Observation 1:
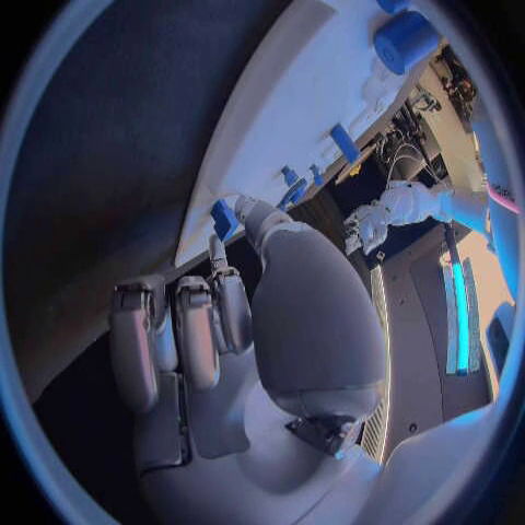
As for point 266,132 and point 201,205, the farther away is point 201,205.
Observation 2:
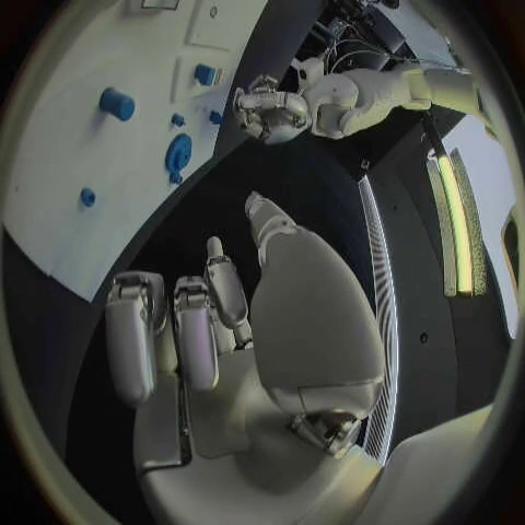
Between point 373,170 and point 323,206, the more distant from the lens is point 373,170.
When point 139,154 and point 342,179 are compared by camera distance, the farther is point 342,179.
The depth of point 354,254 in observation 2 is 48.0 inches.
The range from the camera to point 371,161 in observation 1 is 65.7 inches.
